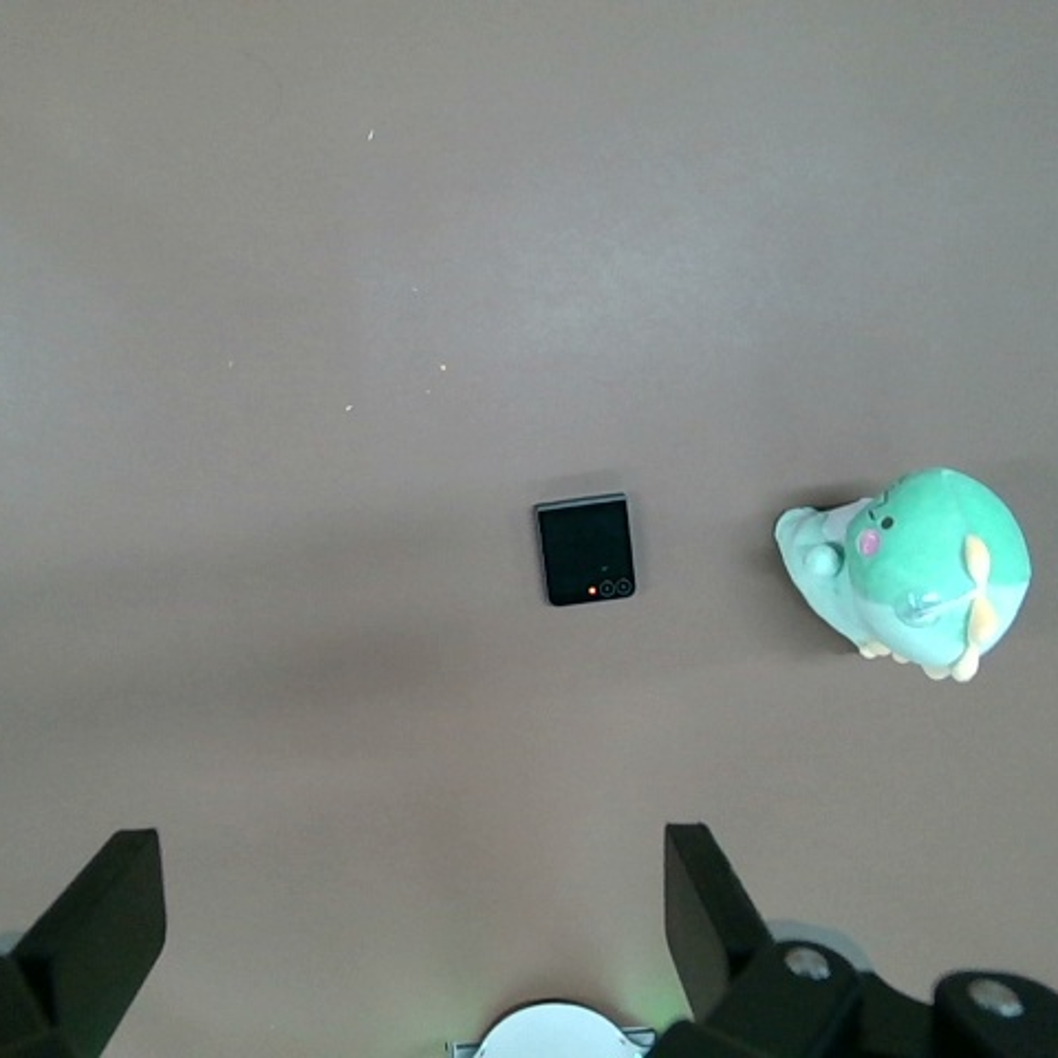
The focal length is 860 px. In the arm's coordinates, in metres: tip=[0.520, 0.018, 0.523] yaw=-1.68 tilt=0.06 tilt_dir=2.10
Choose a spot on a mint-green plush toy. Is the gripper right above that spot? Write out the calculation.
Mint-green plush toy: pixel (918, 571)
Where the gripper would land: (483, 506)
Offset right in the picture ~ 0.267 m
Offset up in the picture ~ -0.021 m
Picture right, in the arm's axes = (cos(yaw), sin(yaw)) = (cos(-1.68), sin(-1.68)) = (-0.109, -0.994)
Picture up, in the arm's axes = (-sin(yaw), cos(yaw)) = (0.994, -0.109)
Move = offset right * picture right + offset up * picture up = 0.267 * (-0.109, -0.994) + (-0.021) * (0.994, -0.109) = (-0.050, -0.263) m
New position = tip + move = (0.520, 0.018) + (-0.050, -0.263) = (0.470, -0.245) m
Distance to move = sqrt((-0.050)**2 + (-0.263)**2) = 0.268 m
Lined up (within 0.02 m)? 0.268 >= 0.02, so no
